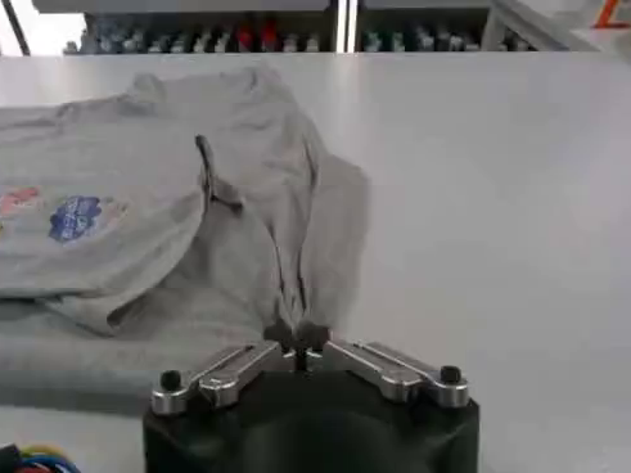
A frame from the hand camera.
- What is the distance between the camera and the surface at <351, 152>? Roughly is fine.
- 397 millimeters
- Quick check: how far is the surface at <180, 19> from the surface at <19, 35>? Roughly is fine.
- 502 millimeters
- Between the surface at <238, 193> and the surface at <180, 19>, which is further from where the shot was taken?
- The surface at <180, 19>
- How far away does the surface at <19, 35> sit from the point where this was shot? Roughly is fine.
- 1201 millimeters
- Given 500 millimeters, is the surface at <372, 228> nearer the camera than that? Answer yes or no.
- Yes
